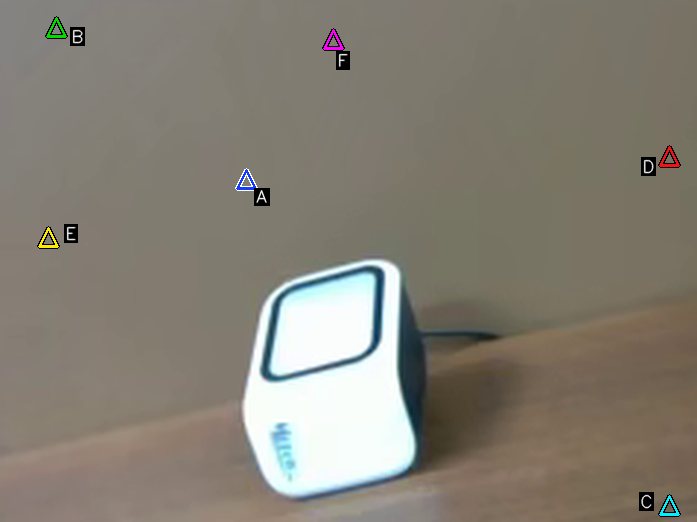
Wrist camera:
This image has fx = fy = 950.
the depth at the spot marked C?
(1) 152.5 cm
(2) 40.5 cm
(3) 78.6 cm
2
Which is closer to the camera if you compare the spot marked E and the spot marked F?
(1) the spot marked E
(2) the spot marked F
2
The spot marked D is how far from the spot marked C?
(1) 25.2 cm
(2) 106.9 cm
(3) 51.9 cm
1
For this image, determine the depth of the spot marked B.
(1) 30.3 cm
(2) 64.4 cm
2
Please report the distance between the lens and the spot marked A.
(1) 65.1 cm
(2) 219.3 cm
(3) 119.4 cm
1
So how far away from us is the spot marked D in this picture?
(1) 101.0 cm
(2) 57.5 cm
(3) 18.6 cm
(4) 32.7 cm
2
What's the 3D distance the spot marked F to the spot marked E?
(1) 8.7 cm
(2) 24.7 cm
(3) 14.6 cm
2
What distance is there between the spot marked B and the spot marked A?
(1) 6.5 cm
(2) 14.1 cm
2
